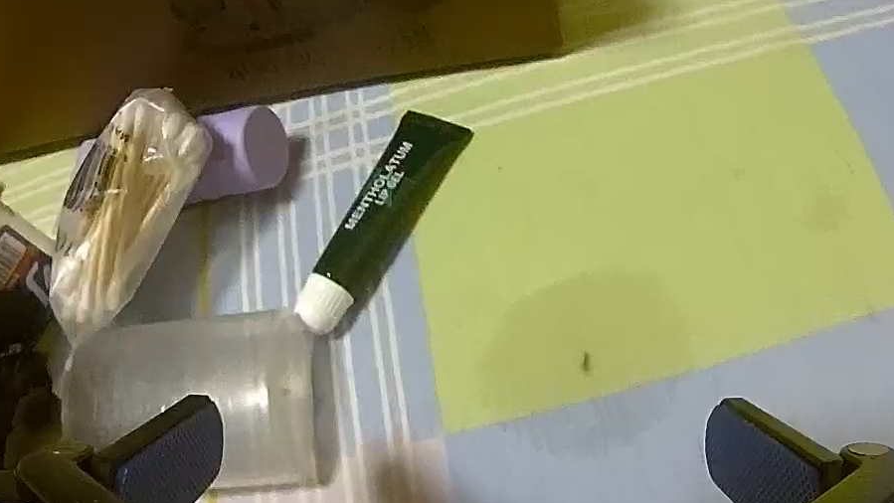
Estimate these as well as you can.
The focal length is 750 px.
<question>Give me the width of the green tube @ (388, 215), please. In cm, please. Answer in JSON.</question>
<answer>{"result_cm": 2.1}</answer>
